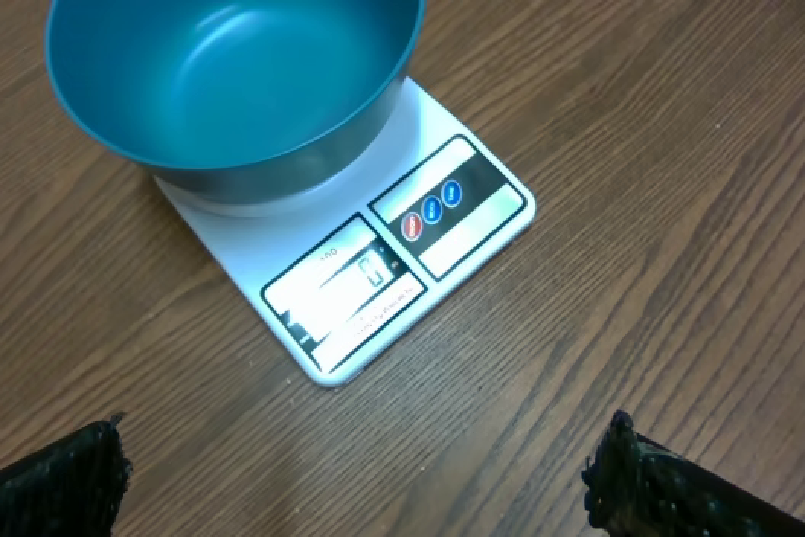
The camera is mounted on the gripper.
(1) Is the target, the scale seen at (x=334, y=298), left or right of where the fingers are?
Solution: Left
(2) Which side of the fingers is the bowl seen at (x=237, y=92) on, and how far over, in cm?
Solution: Left: 7.3 cm
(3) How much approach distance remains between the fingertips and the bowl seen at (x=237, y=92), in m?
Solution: 0.221 m
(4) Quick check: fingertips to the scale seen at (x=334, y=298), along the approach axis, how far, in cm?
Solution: 15.0 cm
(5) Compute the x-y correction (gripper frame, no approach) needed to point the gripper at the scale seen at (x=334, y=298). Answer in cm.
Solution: Left: 1.6 cm, down: 4.9 cm
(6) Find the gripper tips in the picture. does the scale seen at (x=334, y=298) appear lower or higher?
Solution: Higher
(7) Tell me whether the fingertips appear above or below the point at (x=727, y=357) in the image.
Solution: Below
